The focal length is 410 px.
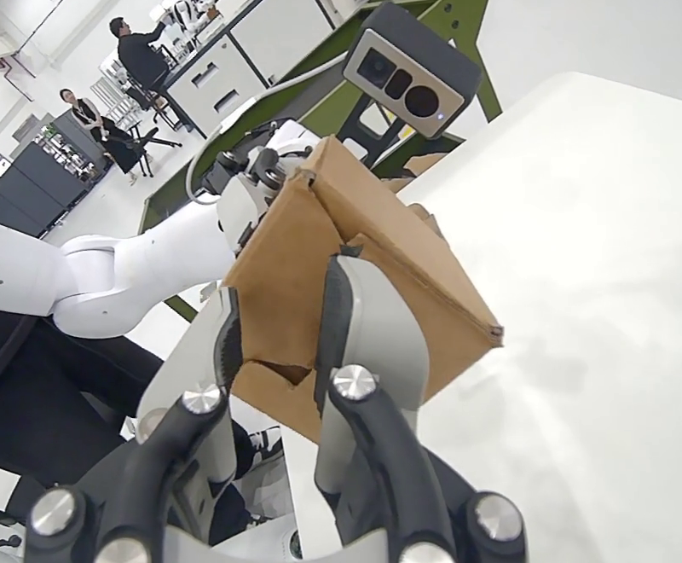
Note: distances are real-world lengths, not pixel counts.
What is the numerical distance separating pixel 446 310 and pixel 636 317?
306 mm

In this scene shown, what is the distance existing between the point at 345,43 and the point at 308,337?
921mm

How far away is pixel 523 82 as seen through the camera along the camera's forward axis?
1.805 metres

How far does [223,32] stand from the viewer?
56.52 inches

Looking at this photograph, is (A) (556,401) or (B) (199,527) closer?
(B) (199,527)

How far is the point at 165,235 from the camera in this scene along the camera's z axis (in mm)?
393

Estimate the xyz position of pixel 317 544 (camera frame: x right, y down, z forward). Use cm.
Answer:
(-2.5, 26.5, 40.0)

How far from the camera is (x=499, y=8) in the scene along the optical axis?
236.1cm

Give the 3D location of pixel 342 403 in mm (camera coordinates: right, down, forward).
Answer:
(0, 25, 82)

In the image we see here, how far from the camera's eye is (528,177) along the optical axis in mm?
541

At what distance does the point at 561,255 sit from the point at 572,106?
0.824 ft

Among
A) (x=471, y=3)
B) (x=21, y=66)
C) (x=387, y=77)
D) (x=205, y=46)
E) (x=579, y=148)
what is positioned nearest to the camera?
(x=387, y=77)

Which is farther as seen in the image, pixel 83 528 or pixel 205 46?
pixel 205 46

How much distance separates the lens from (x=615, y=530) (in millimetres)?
290

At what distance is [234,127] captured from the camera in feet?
2.879

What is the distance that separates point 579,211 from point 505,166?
14.1 cm

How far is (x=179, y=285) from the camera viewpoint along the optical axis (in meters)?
0.413

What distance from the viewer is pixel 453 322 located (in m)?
0.153

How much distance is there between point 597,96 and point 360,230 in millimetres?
568

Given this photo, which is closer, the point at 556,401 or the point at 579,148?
the point at 556,401

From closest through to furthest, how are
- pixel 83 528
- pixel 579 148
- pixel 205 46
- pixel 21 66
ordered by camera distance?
pixel 83 528, pixel 579 148, pixel 205 46, pixel 21 66

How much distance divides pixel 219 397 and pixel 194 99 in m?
1.680

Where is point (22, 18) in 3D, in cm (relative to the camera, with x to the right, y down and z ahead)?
(-401.3, -335.1, 461.4)
